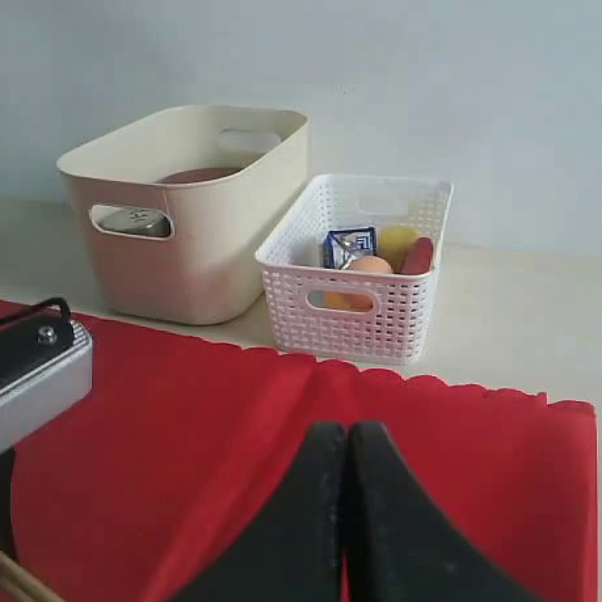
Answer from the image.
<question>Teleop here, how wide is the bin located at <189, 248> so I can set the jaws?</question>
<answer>18.3 centimeters</answer>
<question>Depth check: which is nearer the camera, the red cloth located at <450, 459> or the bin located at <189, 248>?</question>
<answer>the red cloth</answer>
